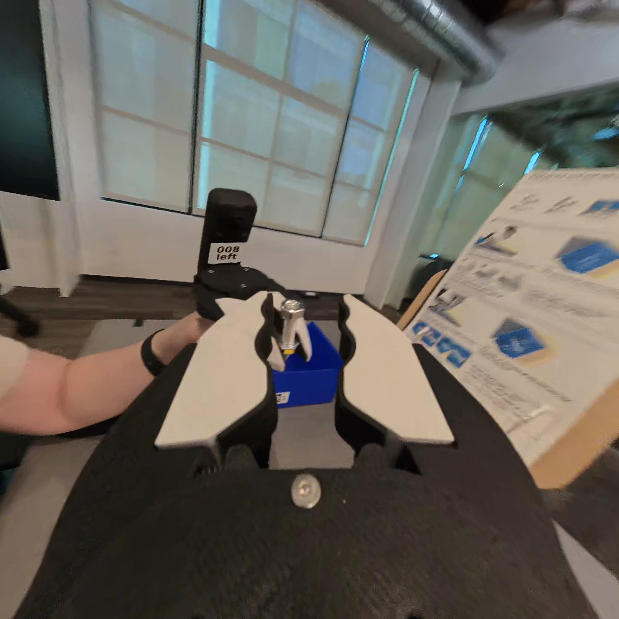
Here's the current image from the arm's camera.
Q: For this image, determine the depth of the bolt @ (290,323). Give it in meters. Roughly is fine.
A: That's 0.19 meters.
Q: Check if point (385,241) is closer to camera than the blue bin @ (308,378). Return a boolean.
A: false
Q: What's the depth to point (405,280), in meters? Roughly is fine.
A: Roughly 3.73 meters from the viewpoint.
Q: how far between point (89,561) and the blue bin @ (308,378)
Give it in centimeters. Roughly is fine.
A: Close to 48 centimeters.
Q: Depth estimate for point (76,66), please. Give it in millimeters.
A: Estimated at 1902 millimeters.
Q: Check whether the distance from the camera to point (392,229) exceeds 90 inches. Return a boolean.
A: true
